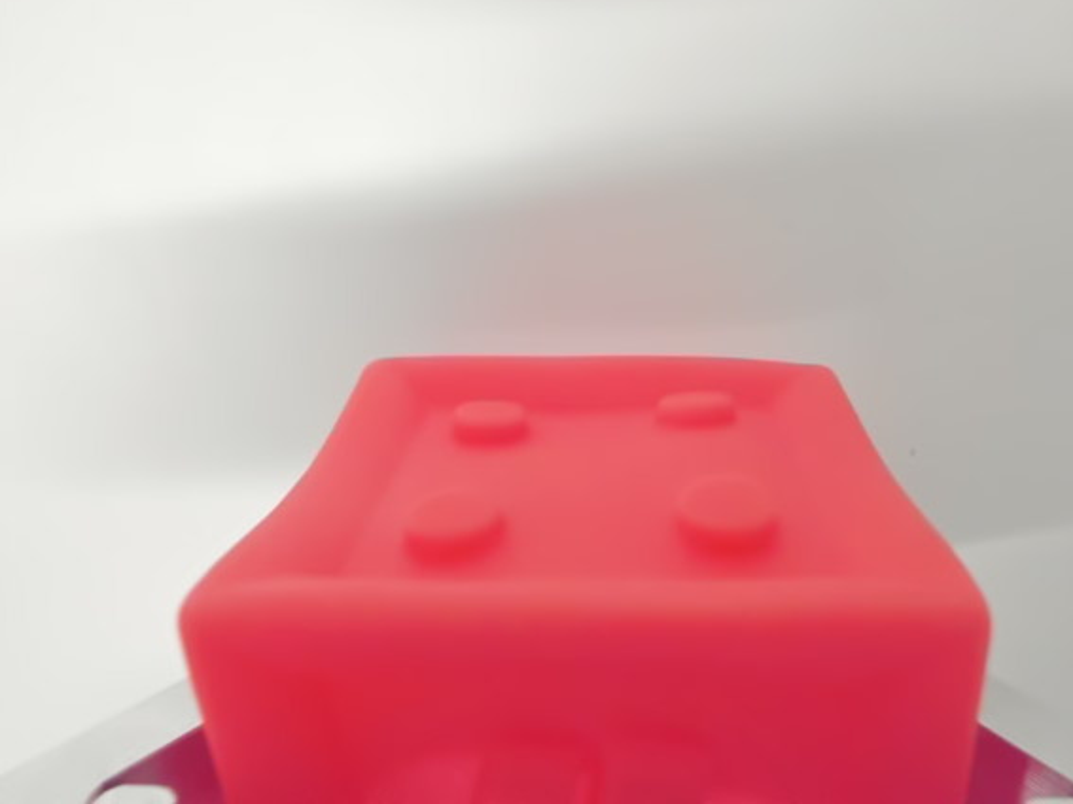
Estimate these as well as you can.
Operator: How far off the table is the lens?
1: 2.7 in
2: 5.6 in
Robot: 2
